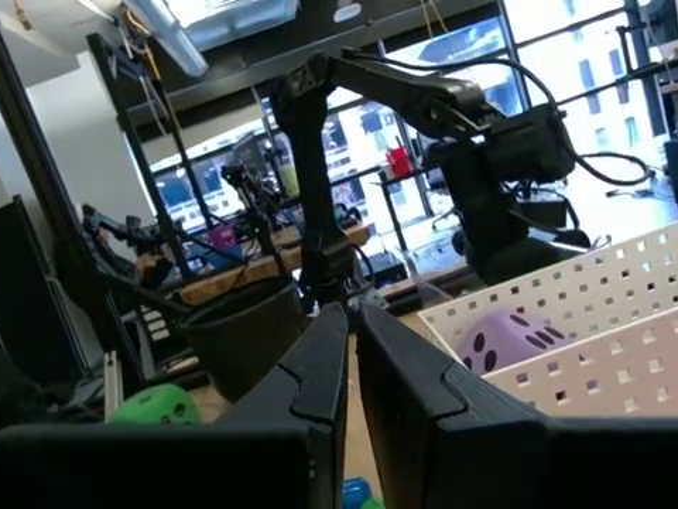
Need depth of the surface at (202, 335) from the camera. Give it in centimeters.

59.0 centimeters

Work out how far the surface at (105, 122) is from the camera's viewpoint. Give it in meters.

3.360 meters

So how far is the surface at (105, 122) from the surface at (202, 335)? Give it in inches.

132.7 inches

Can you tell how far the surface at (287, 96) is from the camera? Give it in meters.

0.631 meters

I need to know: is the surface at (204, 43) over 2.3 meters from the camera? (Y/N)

Y

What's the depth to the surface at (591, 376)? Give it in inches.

11.1 inches

